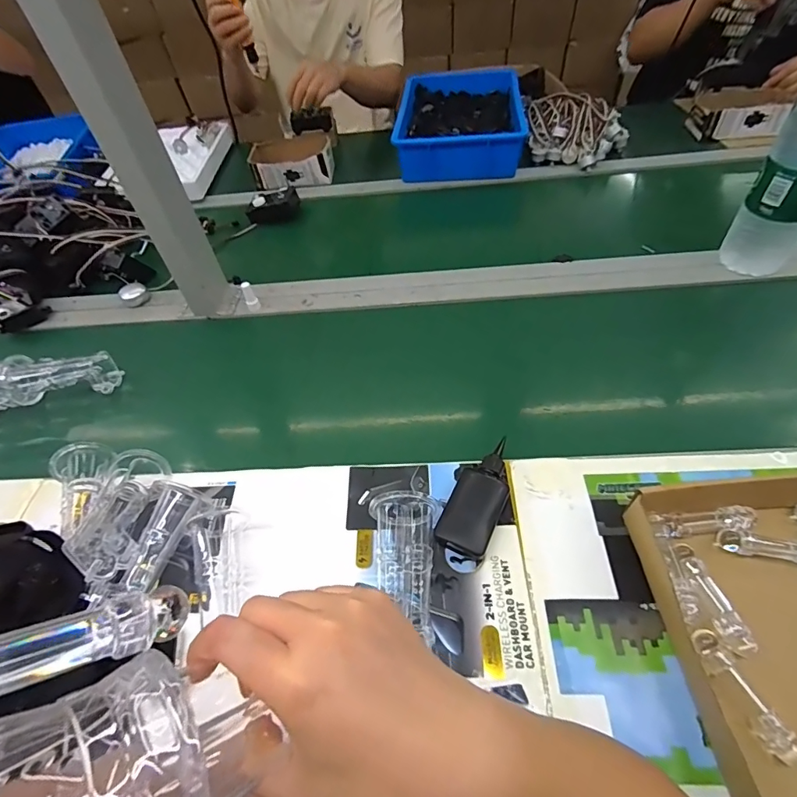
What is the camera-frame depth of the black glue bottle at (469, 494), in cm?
49.8
